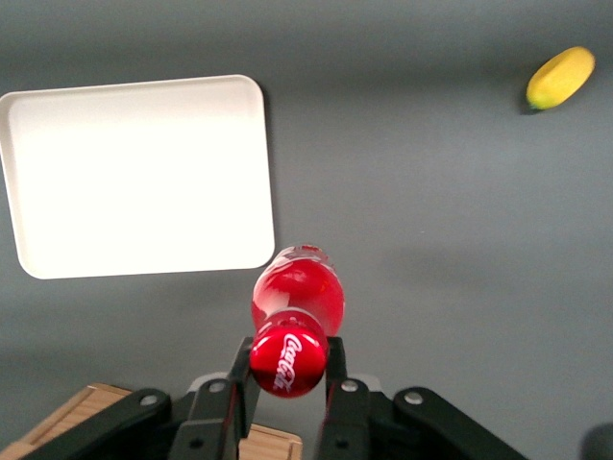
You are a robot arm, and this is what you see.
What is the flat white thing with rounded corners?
It is a white tray.
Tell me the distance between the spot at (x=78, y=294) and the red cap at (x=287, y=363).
It comes to 22 inches.
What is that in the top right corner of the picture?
A small yellow fruit-like object
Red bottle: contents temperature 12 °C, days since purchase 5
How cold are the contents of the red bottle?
The contents of the red bottle are at 12 °C.
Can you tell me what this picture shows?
A black robot gripper is at a red Coca-Cola bottle on a grey surface, with a white tray, a small yellow fruit-like object and some light wood also in view.
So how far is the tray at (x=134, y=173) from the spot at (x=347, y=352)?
roughly 16 inches
